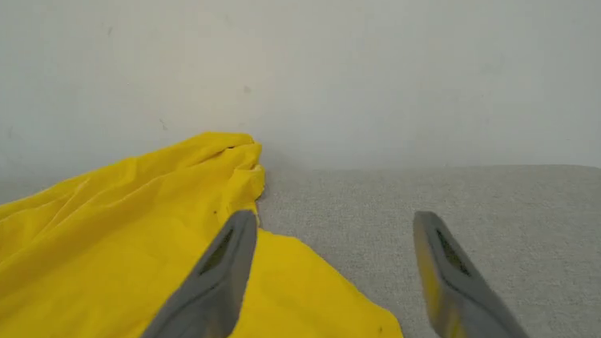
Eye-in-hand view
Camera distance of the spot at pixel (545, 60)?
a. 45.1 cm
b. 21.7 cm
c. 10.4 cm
a

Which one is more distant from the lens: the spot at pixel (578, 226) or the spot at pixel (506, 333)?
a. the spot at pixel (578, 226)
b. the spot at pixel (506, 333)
a

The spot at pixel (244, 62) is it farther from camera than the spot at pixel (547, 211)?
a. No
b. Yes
b

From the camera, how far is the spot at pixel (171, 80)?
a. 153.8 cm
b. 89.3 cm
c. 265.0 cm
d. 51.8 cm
d

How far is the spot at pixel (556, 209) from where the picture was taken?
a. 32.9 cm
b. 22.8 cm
a

